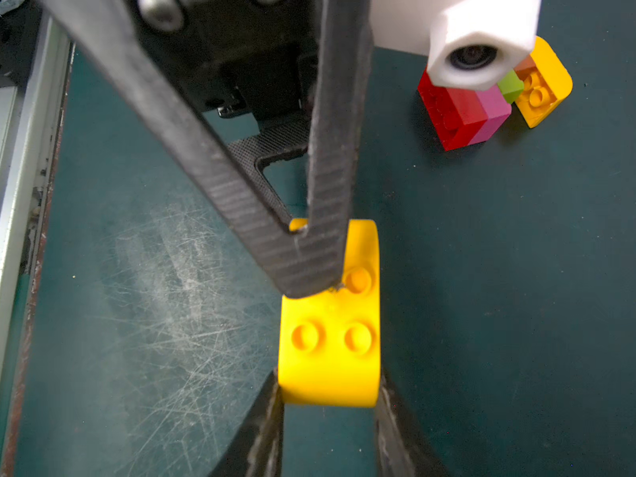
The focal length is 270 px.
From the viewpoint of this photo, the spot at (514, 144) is 22.8cm away.
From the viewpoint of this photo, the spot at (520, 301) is 19.1cm away.
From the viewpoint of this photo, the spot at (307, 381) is 8.7cm away.
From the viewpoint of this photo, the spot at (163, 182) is 21.4cm away.
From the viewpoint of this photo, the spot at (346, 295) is 9.2cm away.
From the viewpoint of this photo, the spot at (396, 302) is 19.0cm away.
